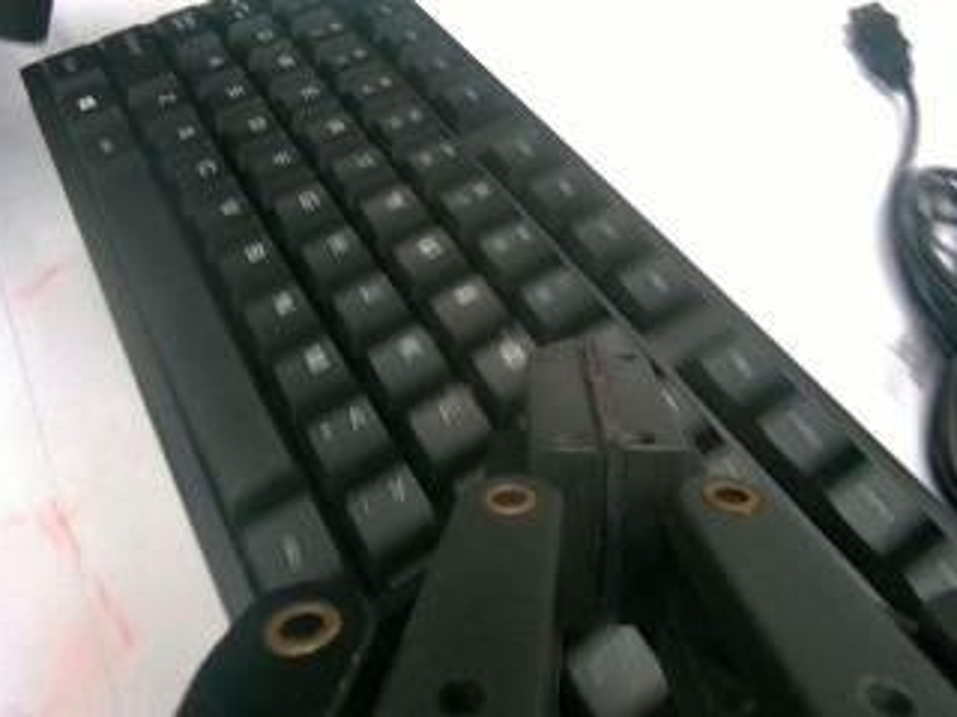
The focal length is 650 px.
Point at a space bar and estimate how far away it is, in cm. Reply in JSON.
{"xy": [243, 455], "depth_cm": 13.5}
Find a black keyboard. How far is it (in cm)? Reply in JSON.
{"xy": [357, 234], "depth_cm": 17.4}
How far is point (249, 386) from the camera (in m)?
0.144
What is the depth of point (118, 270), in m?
0.168
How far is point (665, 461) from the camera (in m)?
0.078
